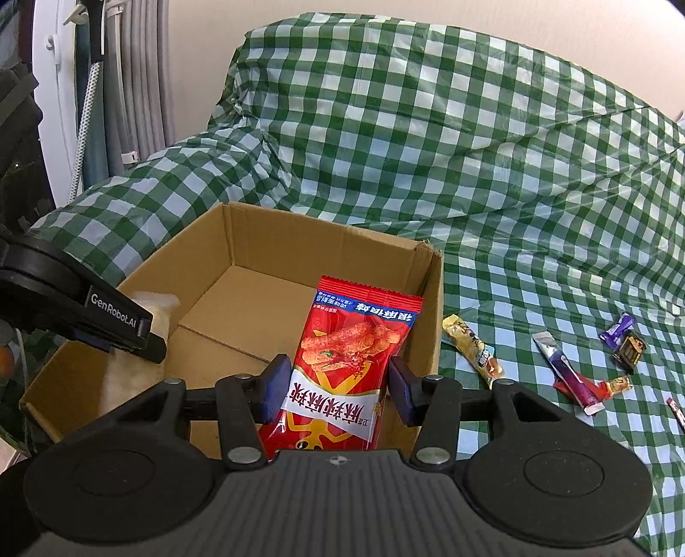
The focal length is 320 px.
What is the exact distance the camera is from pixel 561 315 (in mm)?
443

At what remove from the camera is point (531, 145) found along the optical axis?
479mm

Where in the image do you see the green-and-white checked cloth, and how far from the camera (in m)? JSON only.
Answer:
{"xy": [492, 171], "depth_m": 0.512}

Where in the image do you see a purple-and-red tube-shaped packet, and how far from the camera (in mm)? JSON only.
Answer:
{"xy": [570, 372], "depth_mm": 338}

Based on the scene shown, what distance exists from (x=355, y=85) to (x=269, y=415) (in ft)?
1.973

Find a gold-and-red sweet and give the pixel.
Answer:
(617, 383)

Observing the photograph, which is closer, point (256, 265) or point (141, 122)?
point (256, 265)

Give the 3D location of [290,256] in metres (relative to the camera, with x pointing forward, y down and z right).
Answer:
(0.408, -0.039, -0.063)

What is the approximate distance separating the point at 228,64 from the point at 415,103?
1.838 feet

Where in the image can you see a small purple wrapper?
(617,334)

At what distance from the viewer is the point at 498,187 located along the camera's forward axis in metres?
0.513

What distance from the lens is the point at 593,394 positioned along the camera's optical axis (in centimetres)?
30.1

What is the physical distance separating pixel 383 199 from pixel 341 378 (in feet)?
1.637

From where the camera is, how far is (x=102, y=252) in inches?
10.96

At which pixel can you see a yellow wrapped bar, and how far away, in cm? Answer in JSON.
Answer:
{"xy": [471, 345], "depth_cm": 37.3}

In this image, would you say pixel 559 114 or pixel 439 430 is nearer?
pixel 439 430

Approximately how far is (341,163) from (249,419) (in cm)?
57.9

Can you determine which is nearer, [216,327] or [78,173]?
[216,327]

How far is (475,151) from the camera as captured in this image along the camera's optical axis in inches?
20.19

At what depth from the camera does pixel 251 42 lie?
1.705ft

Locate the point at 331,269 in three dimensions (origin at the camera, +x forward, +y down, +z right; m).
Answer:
(0.401, -0.021, -0.010)

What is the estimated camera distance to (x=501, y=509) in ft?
0.125
